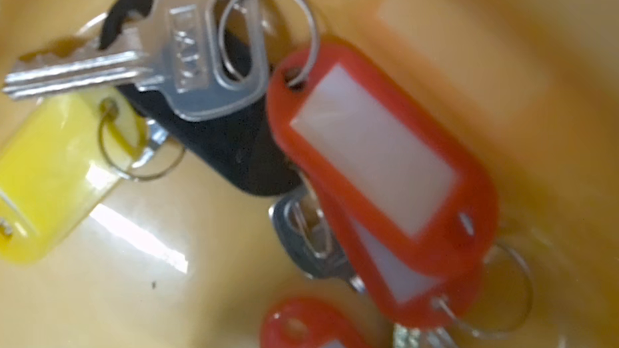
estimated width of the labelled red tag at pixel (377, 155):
1.0 inches
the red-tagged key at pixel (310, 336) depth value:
3.7 inches
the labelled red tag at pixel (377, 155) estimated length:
1.8 inches
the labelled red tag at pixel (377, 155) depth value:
3.2 inches
